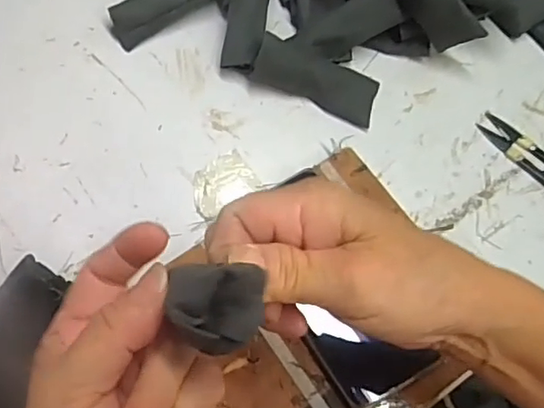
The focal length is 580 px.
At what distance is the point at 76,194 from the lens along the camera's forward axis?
0.44 meters

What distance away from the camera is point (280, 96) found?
0.48 metres

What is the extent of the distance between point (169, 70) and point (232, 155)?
0.317 ft

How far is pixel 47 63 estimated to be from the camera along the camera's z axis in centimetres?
47.6

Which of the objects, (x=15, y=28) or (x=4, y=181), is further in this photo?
(x=15, y=28)

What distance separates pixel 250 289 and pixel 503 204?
33.8 cm

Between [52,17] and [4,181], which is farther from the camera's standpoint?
[52,17]

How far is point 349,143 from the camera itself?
468 millimetres

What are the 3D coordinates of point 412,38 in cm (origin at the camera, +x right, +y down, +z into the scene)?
(11.4, -13.7, 48.0)

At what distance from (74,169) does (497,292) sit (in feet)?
1.09

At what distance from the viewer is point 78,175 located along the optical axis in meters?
0.45

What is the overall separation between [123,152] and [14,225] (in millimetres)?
101

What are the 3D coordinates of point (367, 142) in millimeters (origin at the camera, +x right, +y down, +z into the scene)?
(75, -50, 471)

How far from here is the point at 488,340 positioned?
0.24 metres

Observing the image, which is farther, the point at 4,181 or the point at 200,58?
the point at 200,58

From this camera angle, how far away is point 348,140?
47.0 centimetres

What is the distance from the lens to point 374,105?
1.575ft

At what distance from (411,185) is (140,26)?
25.9 cm

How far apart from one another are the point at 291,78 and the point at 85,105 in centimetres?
17.3

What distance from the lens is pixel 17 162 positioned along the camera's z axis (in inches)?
17.70

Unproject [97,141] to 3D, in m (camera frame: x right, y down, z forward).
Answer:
(-0.143, -0.051, 0.458)
